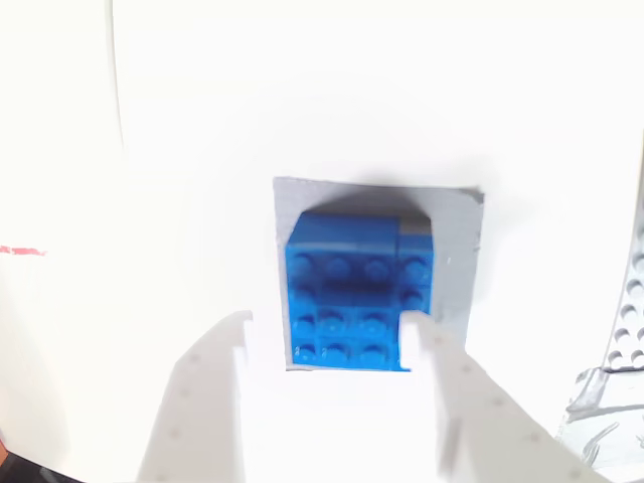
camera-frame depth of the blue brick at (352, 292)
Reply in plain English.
The blue brick at (352, 292) sits about 5.1 inches away.
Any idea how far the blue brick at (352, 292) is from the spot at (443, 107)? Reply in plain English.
Straight line: 2.0 inches.
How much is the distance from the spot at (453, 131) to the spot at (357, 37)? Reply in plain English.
1.3 inches
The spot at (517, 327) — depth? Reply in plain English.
Looks like 6.0 inches.
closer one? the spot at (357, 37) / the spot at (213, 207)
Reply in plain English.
It's the spot at (357, 37).
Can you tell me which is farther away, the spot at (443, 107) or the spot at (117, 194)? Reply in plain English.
The spot at (117, 194) is farther.
